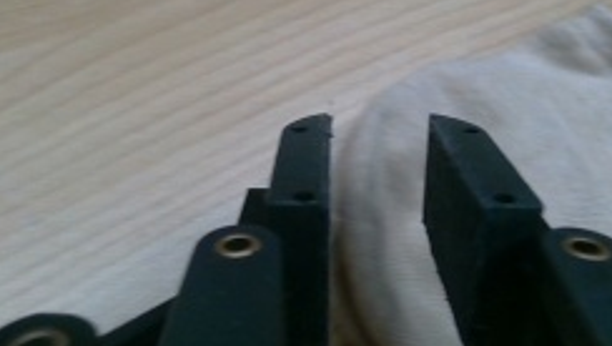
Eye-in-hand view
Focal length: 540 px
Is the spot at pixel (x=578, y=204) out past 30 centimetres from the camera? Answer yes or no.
no
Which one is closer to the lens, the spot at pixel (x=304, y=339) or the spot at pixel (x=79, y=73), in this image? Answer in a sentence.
Of the spot at pixel (x=79, y=73) and the spot at pixel (x=304, y=339), the one nearer the lens is the spot at pixel (x=304, y=339).
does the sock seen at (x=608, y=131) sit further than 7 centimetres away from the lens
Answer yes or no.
yes
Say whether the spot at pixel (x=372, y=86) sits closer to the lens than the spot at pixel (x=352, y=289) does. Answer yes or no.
no
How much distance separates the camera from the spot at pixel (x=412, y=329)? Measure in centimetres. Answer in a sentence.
The range from the camera to the spot at pixel (x=412, y=329) is 11.0 centimetres.
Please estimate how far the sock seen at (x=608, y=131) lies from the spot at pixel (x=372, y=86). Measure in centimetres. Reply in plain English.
Straight-line distance, the sock seen at (x=608, y=131) to the spot at pixel (x=372, y=86): 7.1 centimetres.
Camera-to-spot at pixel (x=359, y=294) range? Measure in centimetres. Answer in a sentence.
From the lens, the spot at pixel (x=359, y=294) is about 10.5 centimetres away.
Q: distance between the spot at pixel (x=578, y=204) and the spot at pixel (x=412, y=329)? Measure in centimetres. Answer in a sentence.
Between the spot at pixel (x=578, y=204) and the spot at pixel (x=412, y=329), the distance is 5.6 centimetres.
